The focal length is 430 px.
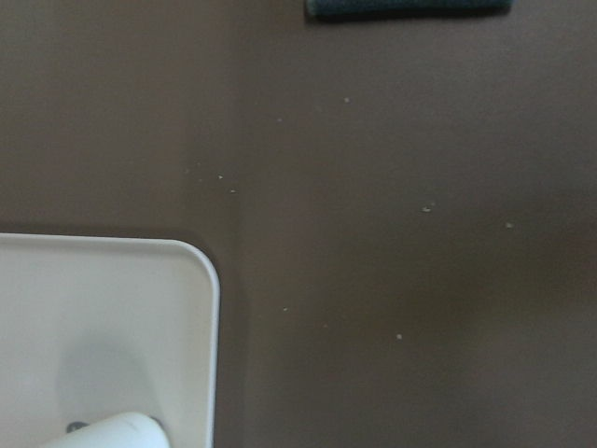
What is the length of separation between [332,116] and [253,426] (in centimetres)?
20.7

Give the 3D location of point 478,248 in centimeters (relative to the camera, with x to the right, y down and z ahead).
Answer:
(10.4, 1.5, 25.2)

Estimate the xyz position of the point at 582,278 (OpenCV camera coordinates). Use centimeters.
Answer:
(15.7, 3.1, 23.9)

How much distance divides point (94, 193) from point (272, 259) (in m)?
0.14

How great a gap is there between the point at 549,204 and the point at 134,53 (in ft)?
0.95

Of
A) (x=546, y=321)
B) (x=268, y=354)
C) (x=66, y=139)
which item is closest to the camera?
(x=546, y=321)

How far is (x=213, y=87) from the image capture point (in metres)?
0.29

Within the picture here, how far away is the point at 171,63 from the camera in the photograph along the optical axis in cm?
30.3

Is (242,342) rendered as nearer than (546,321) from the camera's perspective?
No

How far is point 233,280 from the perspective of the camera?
28.7 cm

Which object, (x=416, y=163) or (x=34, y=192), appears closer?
(x=416, y=163)

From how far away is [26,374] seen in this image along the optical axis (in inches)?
12.72

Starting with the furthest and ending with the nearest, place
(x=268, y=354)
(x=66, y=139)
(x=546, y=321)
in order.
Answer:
(x=66, y=139) > (x=268, y=354) > (x=546, y=321)

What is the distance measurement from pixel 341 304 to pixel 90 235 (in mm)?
189

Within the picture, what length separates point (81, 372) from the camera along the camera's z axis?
1.023ft

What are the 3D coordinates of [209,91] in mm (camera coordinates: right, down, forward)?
(-62, -89, 295)

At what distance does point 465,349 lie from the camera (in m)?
0.25

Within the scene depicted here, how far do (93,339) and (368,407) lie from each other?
0.650 feet

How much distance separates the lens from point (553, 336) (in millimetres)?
241

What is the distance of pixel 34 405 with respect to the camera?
12.62 inches

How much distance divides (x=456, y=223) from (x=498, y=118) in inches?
2.59

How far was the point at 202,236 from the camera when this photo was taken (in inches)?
11.54
